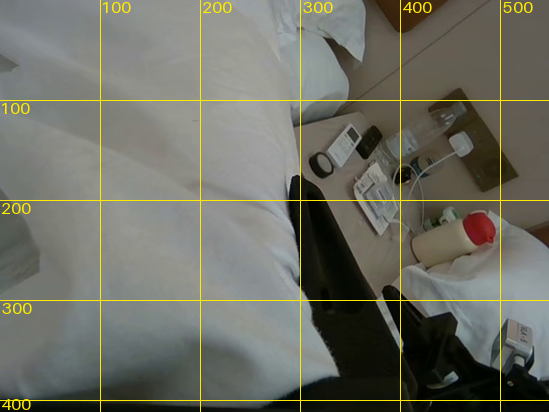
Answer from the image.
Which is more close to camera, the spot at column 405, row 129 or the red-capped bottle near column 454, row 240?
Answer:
the red-capped bottle near column 454, row 240
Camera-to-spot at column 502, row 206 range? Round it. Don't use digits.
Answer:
forty inches
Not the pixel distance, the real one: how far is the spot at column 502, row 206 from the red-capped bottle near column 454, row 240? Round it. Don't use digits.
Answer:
nine inches
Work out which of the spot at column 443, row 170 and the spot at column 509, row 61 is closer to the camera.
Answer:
the spot at column 509, row 61
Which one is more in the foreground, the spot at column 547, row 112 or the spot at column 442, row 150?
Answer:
the spot at column 547, row 112
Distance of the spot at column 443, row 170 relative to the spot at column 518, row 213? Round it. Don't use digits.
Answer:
eight inches
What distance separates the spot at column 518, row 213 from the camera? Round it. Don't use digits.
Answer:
forty inches
